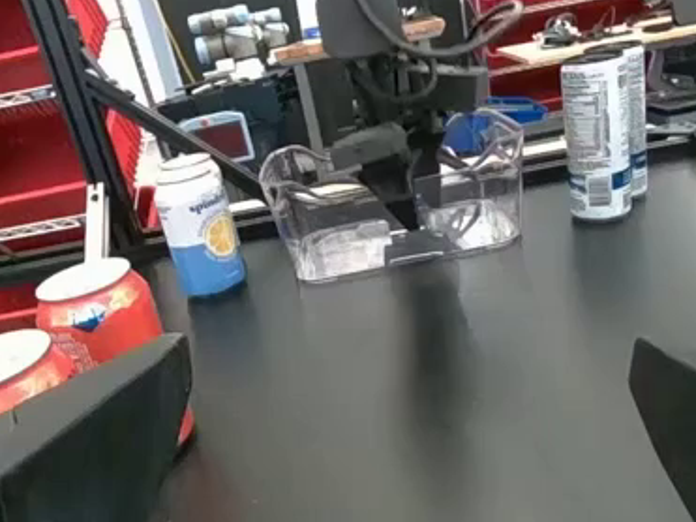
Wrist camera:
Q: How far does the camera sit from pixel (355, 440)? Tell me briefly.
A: Roughly 37.2cm from the viewpoint.
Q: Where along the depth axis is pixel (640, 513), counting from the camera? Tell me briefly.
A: About 28.2cm.
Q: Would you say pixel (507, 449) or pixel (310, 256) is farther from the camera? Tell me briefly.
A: Pixel (310, 256) is the farther one.
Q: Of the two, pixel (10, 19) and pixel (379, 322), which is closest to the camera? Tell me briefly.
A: Pixel (379, 322) is closer to the camera.
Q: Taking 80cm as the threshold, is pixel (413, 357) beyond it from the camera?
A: no
